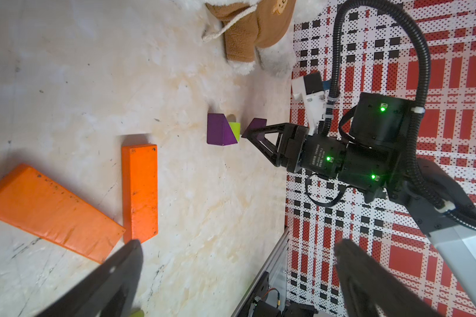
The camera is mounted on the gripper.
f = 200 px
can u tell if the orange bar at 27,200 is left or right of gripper left
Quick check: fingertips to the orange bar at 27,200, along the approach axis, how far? 0.032m
